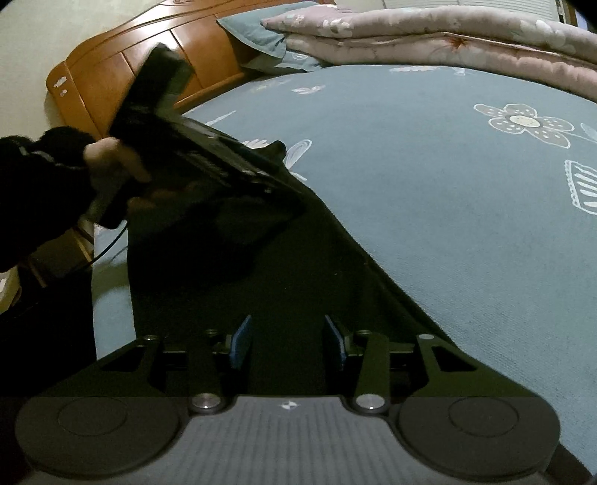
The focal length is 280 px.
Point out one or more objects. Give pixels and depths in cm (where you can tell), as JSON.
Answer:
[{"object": "dark sleeve", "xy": [40, 179]}, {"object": "bed", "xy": [428, 194], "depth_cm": 21.5}]

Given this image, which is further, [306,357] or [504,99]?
[504,99]

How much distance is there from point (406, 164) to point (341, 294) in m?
0.175

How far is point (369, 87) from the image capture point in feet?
1.682

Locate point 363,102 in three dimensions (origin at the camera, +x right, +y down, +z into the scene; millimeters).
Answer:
(132, -285, 442)

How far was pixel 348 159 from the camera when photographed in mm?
296

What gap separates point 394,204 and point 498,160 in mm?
140

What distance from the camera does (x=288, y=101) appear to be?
0.599 meters

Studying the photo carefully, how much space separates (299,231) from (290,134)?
267mm

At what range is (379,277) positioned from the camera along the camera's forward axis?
168mm

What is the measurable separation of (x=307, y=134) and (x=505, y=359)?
0.380m

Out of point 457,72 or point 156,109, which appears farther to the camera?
point 457,72

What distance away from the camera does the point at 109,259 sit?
0.334 metres

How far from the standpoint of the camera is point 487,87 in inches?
15.21

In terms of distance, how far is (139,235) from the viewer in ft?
1.033

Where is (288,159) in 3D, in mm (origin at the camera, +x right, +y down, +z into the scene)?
(-4, -124, 340)

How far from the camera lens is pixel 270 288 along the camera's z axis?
0.181 metres
